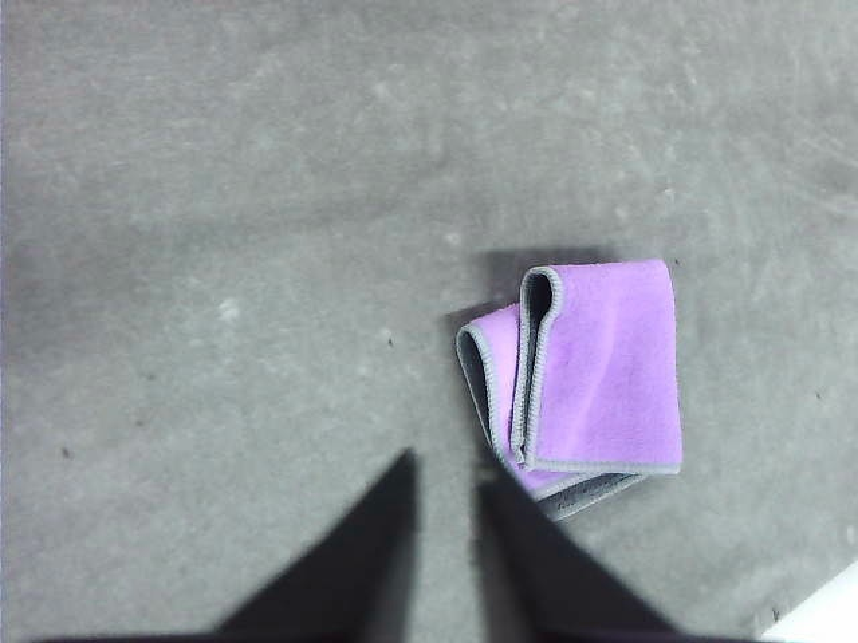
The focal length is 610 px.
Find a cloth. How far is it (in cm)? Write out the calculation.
Location: (570, 369)
Edge pixels: (561, 265), (574, 486)
Size in the image = √((574 - 561)² + (486 - 265)²) = 221 px
True size ≈ 12.4 cm
Distance from the camera = focal length · true size / size in the image = 610 · 12.4 / 221 = 34.2 cm
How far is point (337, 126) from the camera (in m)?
0.319
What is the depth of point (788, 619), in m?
0.422
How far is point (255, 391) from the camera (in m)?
0.283
